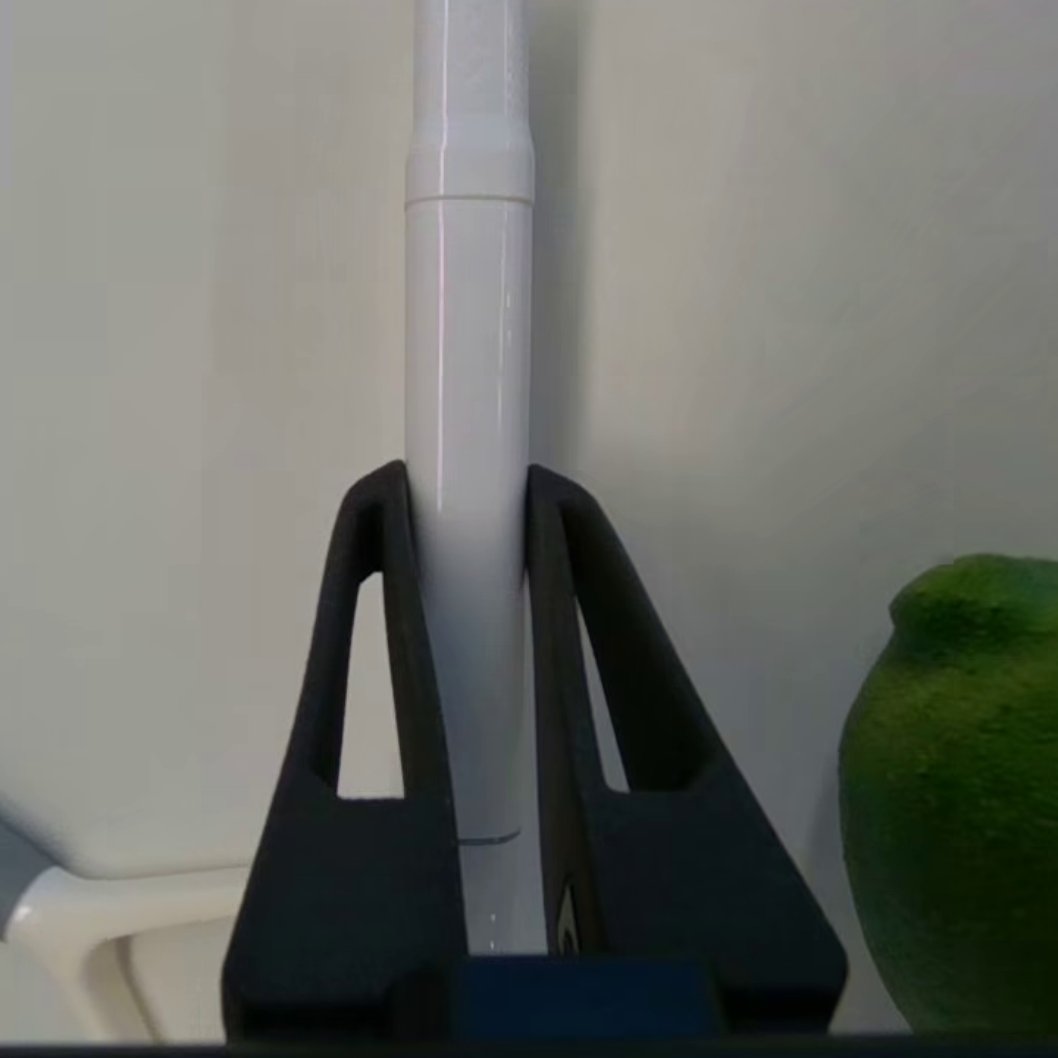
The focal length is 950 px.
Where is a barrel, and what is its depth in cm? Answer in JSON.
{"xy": [469, 443], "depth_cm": 12.2}
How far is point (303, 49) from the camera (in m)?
0.16
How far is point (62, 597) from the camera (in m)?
0.20
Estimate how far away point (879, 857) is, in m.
0.10
